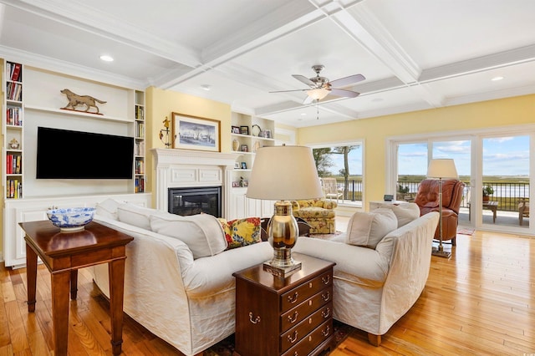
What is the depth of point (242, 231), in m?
2.04
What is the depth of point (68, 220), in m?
1.89
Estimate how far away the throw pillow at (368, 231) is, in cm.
197.8
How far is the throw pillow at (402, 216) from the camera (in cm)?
248.8
